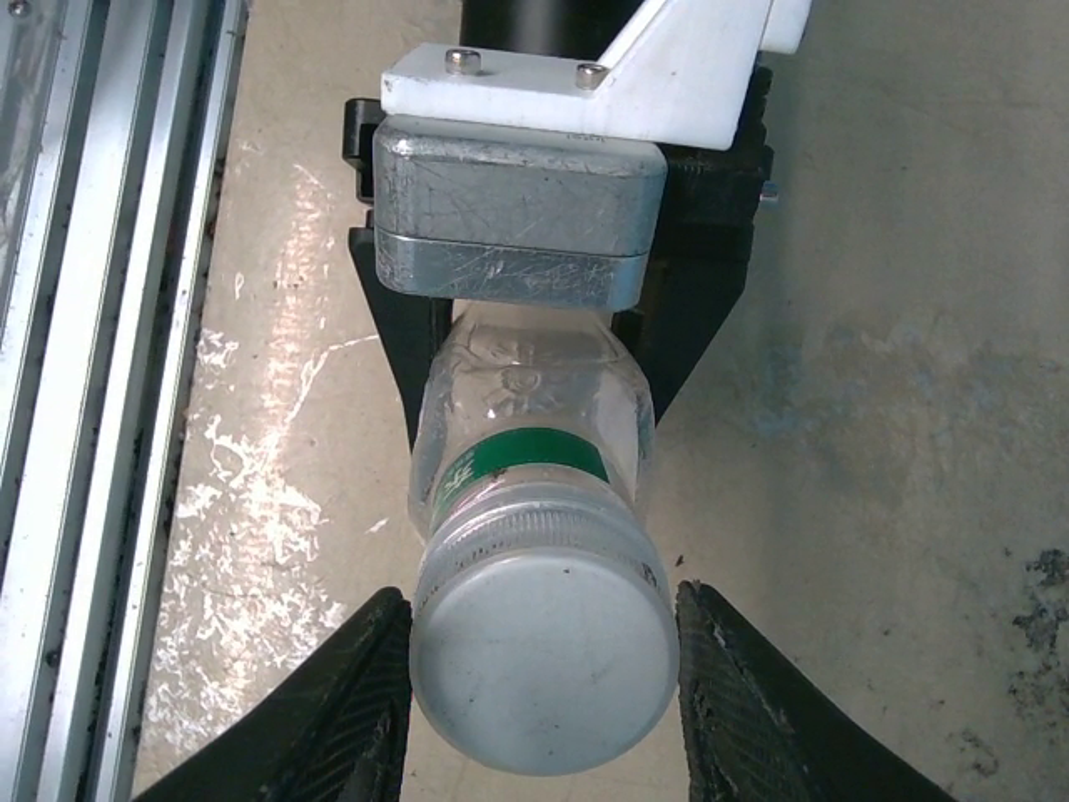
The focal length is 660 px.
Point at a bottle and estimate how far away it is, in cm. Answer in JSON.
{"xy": [531, 445], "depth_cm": 11.7}
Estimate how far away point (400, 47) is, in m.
0.305
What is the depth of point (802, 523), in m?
0.285
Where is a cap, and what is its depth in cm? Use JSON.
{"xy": [538, 660], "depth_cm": 9.1}
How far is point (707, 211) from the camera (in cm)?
10.1
